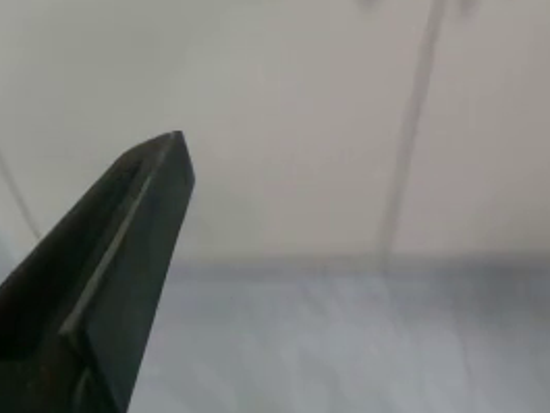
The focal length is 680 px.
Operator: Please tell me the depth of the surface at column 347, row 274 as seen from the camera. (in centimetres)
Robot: 96.1 centimetres.
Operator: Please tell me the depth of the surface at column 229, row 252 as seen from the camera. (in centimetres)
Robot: 81.6 centimetres.
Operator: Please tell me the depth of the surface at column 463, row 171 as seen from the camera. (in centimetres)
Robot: 70.7 centimetres.
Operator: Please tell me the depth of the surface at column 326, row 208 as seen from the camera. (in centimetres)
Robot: 75.2 centimetres.
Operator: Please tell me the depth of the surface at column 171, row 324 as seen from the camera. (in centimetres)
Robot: 91.8 centimetres.
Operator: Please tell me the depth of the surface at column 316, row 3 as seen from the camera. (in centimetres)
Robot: 52.8 centimetres.
